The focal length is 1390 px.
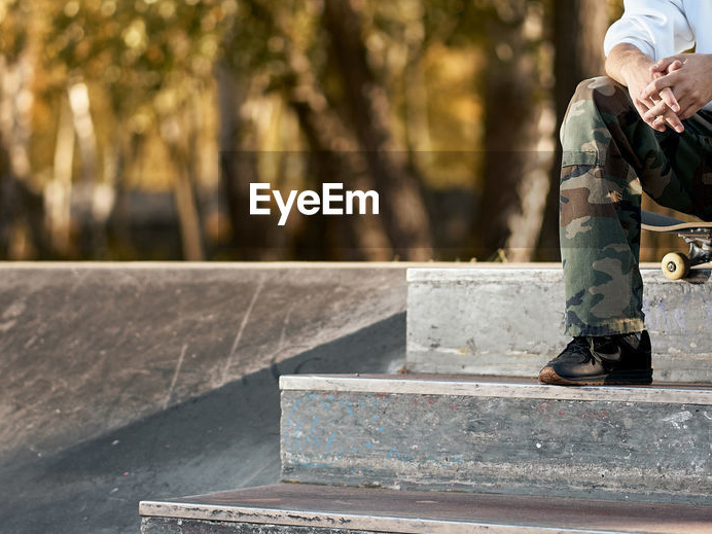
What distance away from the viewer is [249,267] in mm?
5604

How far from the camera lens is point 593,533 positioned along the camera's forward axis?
2822 millimetres

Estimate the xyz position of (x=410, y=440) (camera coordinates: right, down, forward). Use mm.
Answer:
(135, 433, 3495)

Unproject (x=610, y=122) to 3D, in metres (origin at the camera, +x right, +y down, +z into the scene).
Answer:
(0.60, -0.34, 3.23)

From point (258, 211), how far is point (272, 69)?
1.69 meters

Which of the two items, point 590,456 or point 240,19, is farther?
point 240,19

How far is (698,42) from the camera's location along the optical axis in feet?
11.7

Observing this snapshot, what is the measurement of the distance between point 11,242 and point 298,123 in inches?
263

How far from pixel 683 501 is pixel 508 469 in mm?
430

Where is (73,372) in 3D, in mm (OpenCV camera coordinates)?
(-995, 372, 4985)

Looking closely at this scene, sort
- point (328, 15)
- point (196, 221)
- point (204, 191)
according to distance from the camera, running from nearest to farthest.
point (328, 15) → point (196, 221) → point (204, 191)

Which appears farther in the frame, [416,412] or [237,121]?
[237,121]

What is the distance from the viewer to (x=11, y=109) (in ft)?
67.5

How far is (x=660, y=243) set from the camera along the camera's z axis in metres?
14.4

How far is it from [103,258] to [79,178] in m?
32.7

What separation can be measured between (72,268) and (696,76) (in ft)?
11.1

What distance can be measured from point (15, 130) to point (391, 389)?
17.8 metres

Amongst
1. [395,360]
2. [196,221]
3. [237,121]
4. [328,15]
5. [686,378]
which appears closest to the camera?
[686,378]

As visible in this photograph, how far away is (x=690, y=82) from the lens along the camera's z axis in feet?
10.1

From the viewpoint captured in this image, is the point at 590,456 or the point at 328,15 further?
the point at 328,15

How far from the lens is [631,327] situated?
3.25 m

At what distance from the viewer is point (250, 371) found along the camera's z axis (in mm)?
4746

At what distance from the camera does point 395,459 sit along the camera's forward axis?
3.52 meters
